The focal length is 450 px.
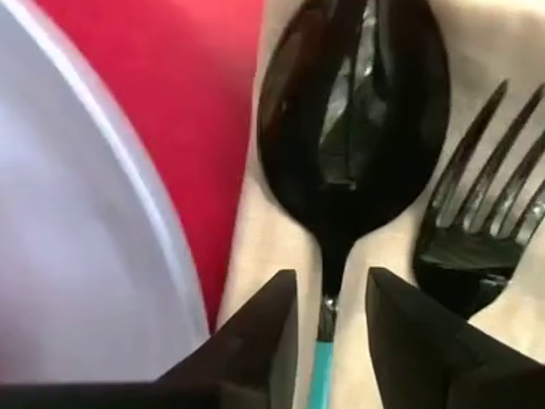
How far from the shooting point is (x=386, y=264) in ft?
0.396

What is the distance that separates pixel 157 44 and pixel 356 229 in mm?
73

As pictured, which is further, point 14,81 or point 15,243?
point 15,243

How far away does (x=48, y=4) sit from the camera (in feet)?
0.414

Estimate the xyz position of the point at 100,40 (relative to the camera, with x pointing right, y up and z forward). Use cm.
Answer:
(-4.8, 4.6, 12.6)

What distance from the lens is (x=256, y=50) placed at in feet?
0.381

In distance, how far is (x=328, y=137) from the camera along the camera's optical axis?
10.5 centimetres

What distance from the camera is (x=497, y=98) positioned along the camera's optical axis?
0.105 metres

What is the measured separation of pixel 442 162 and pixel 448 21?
34mm

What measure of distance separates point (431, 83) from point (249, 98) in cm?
4.7

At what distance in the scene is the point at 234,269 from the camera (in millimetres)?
128

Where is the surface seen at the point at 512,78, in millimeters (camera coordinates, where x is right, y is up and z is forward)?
(57, 30, 103)

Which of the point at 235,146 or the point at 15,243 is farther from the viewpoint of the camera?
the point at 15,243

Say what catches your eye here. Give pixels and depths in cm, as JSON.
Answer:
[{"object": "teal-handled black spoon", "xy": [354, 114], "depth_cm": 10.2}]

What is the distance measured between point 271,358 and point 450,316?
3.3 centimetres

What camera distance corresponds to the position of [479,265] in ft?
0.376

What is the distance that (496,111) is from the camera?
0.106 m

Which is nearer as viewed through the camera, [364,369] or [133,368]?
[364,369]
